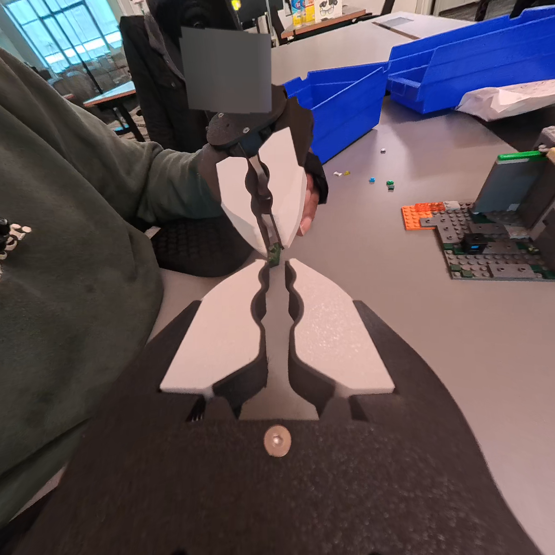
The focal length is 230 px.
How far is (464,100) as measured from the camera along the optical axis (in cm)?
44.9

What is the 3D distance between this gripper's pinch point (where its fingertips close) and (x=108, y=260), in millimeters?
234

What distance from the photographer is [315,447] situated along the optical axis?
0.159 feet

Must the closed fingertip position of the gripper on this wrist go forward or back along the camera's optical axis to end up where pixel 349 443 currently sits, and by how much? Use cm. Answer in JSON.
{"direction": "back", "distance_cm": 9.5}

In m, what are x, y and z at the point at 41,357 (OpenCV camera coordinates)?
(-0.188, 0.063, 0.186)

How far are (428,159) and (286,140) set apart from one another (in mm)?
347

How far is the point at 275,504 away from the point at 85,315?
266 mm

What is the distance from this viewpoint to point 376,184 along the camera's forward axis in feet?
1.236

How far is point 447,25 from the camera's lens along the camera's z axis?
787 millimetres

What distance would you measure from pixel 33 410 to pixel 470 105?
745mm

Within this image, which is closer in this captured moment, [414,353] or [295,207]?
[414,353]

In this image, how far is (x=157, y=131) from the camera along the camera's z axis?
111.8 cm

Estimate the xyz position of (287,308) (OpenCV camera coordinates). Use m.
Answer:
(0.011, 0.034, 0.258)

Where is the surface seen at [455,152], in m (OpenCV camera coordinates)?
(0.297, -0.208, 0.388)

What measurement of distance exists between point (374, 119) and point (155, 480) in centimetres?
62.2

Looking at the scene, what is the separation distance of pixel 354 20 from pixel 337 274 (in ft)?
10.975

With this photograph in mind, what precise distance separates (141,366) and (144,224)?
16.39 inches

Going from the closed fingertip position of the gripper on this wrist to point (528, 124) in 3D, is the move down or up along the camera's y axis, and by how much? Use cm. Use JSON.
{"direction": "up", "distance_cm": 25.2}

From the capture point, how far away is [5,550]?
15.6cm

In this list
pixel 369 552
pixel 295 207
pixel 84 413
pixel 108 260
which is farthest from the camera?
pixel 108 260

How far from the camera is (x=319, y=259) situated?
0.295 metres

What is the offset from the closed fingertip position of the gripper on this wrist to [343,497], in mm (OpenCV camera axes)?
(12, 48, -102)

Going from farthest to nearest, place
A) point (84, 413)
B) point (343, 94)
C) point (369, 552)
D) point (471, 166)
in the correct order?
point (343, 94), point (471, 166), point (84, 413), point (369, 552)

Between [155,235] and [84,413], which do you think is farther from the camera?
[155,235]

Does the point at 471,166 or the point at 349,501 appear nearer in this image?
the point at 349,501

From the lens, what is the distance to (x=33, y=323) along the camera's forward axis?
0.188 meters

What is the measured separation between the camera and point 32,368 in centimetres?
18.0
